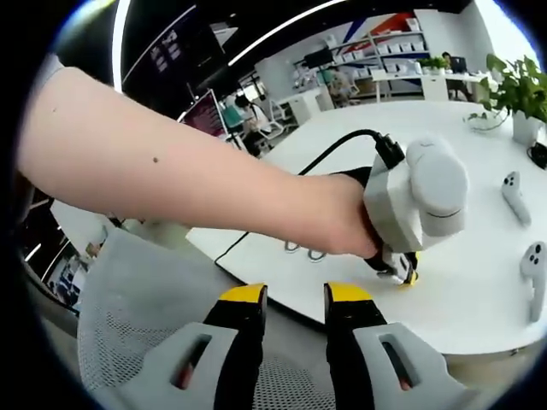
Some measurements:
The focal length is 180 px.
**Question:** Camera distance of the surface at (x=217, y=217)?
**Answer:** 12 centimeters

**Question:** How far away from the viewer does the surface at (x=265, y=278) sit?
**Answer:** 32 centimeters

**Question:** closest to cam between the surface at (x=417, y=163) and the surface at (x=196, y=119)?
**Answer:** the surface at (x=417, y=163)

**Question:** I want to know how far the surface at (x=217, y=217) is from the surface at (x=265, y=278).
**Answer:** 24 centimeters

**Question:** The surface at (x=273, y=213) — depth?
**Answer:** 12 centimeters

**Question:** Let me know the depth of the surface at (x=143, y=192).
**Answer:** 9 centimeters

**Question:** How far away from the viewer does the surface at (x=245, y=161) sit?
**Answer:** 12 centimeters

